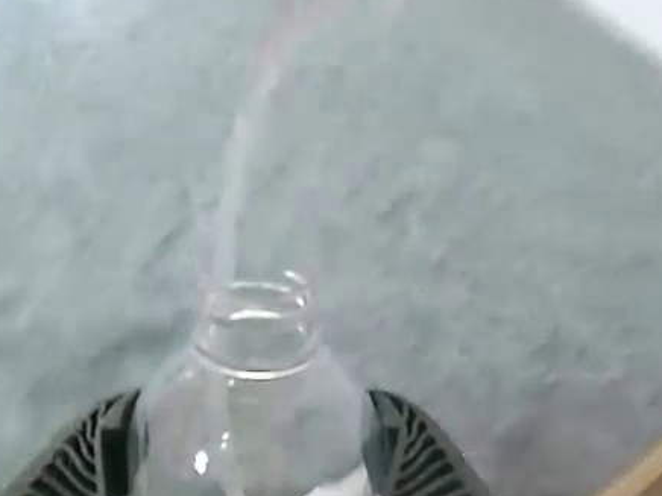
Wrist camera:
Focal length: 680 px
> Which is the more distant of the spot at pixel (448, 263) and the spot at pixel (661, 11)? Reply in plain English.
Out of the spot at pixel (448, 263) and the spot at pixel (661, 11), the one further from the camera is the spot at pixel (661, 11).
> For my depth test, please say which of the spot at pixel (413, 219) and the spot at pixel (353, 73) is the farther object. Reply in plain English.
Measured from the camera, the farther of the spot at pixel (413, 219) and the spot at pixel (353, 73) is the spot at pixel (353, 73).
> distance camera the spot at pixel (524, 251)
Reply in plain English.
The depth of the spot at pixel (524, 251) is 295 millimetres.
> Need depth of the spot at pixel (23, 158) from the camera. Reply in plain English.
Judging by eye, the spot at pixel (23, 158) is 275 millimetres from the camera.
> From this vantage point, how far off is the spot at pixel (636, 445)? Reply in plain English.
The spot at pixel (636, 445) has a depth from the camera of 247 millimetres.
